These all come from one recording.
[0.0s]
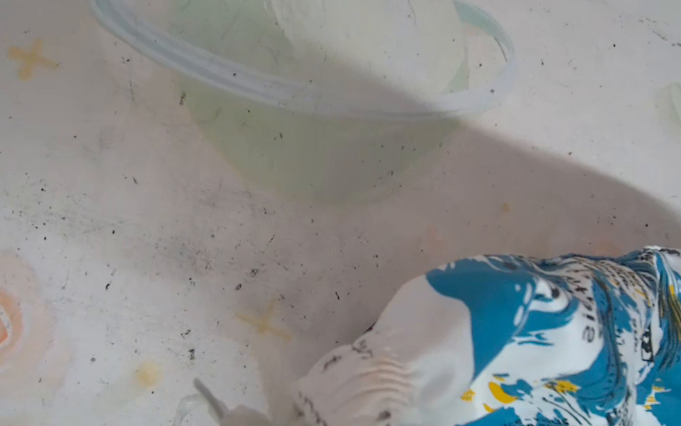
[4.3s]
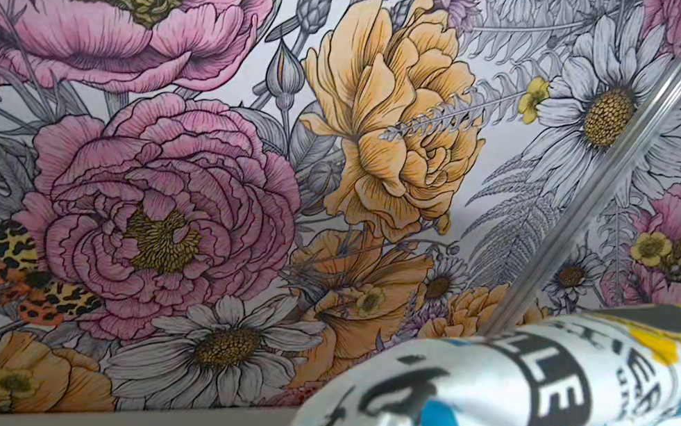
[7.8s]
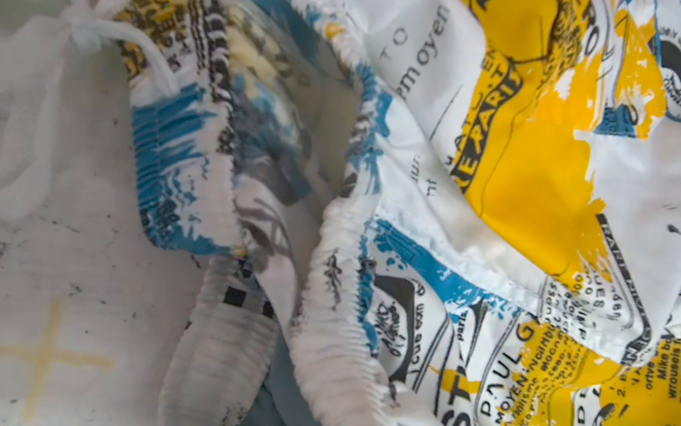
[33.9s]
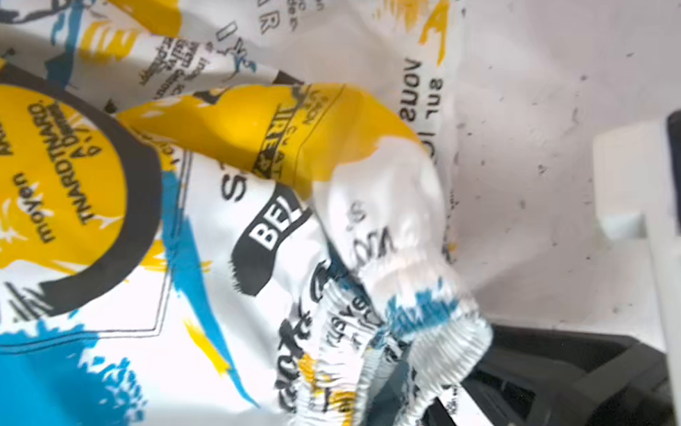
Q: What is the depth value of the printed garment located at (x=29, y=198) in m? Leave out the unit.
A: 0.124
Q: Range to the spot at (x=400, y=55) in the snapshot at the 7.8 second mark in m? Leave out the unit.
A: 0.134
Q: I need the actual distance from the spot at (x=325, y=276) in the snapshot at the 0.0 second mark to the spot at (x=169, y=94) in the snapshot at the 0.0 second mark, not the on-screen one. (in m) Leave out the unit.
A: 0.133
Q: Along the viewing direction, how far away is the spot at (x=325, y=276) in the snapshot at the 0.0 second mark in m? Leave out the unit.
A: 0.279
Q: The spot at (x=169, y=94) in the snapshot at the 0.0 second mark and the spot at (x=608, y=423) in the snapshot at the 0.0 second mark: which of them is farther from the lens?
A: spot at (x=169, y=94) in the snapshot at the 0.0 second mark
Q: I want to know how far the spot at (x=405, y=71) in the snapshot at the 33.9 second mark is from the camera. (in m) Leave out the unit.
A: 0.183
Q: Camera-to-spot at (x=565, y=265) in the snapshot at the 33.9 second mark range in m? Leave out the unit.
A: 0.224
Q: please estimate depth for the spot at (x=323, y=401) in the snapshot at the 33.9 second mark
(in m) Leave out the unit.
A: 0.165
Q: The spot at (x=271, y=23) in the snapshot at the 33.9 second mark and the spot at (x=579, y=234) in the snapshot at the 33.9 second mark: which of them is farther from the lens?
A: spot at (x=579, y=234) in the snapshot at the 33.9 second mark
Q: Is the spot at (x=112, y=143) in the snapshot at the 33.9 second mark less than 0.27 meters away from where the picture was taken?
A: Yes.
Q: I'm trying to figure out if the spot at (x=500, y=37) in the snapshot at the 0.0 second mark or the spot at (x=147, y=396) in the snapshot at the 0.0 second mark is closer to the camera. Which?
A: spot at (x=147, y=396) in the snapshot at the 0.0 second mark
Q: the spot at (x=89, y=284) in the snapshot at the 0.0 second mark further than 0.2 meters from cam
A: Yes.
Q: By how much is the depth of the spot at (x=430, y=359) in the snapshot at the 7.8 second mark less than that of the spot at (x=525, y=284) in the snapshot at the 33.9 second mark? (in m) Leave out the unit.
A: 0.067
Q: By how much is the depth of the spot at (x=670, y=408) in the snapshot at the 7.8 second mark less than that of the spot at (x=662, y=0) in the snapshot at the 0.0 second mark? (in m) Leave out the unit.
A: 0.188
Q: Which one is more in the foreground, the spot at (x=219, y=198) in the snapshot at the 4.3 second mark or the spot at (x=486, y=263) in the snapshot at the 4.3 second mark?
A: spot at (x=219, y=198) in the snapshot at the 4.3 second mark
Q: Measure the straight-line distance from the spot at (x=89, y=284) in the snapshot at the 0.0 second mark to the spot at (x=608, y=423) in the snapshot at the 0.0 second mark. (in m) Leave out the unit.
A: 0.261
